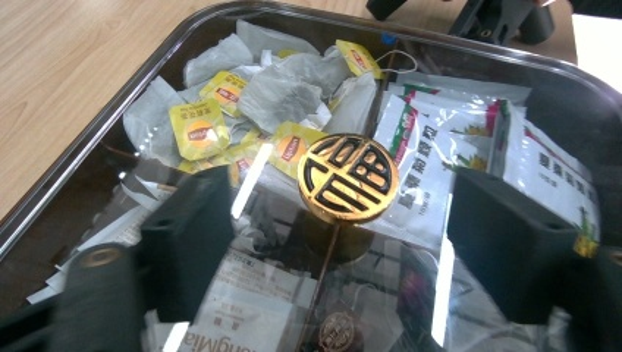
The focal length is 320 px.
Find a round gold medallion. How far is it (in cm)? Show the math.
Location: (348, 181)
Edge pixels: (298, 178), (398, 178)
Span in pixels = 398 - 298 = 100 px
Actual span: about 3.2 cm
Distance = focal length * actual span / span in pixels = 320 * 3.2 / 100 = 10.2 cm
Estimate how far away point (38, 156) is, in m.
0.22
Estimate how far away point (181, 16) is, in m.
0.30
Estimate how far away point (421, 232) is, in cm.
14.2
